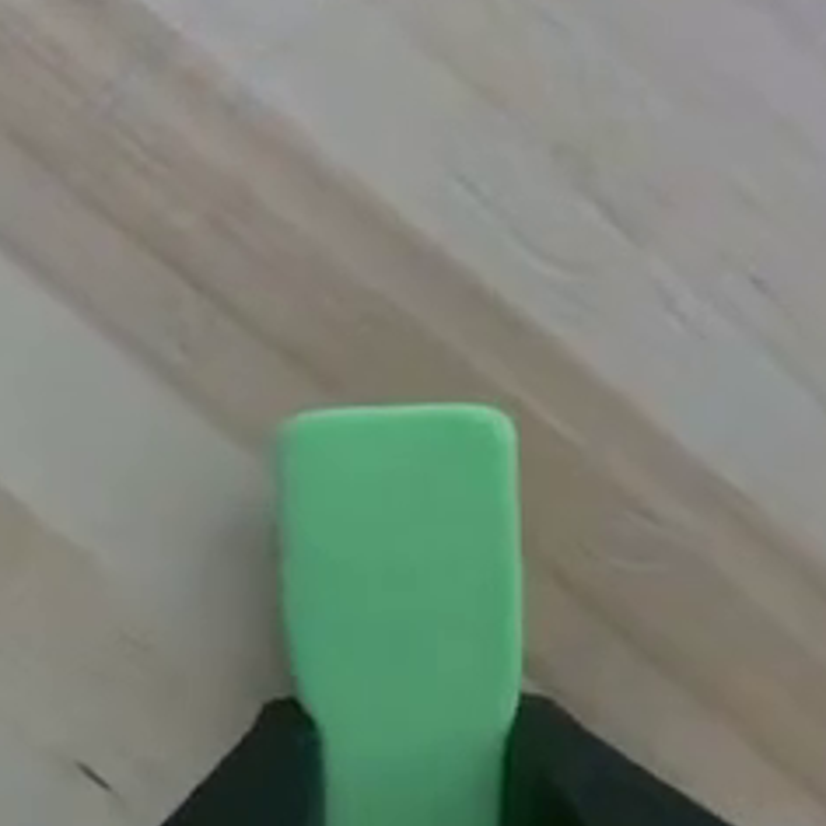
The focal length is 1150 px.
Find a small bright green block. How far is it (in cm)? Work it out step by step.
Position in the image: (400, 474)
Endpoints: (306, 708), (512, 708)
Size in the image = 512 - 306 = 206 px
Real size ~ 1.8 cm
Distance from the camera = focal length * real size / size in the image = 1150 * 1.8 / 206 = 10.0 cm
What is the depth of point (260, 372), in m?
0.10
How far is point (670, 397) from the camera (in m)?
0.10
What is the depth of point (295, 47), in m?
0.10
